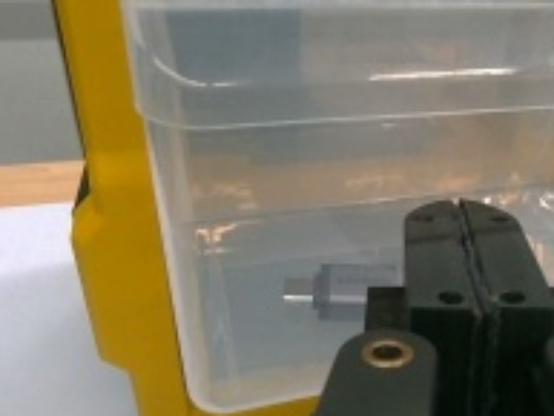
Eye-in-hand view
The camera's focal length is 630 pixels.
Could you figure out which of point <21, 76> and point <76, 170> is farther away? Point <21, 76> is further.
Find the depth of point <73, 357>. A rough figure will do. 30 cm or so.
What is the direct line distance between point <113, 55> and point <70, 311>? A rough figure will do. Somewhere around 19 cm.
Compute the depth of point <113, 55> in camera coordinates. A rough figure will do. Looks like 17 cm.
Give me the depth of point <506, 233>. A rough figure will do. Point <506, 233> sits about 10 cm away.
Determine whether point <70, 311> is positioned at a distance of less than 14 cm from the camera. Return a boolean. False
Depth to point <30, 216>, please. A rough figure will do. Estimated at 40 cm.
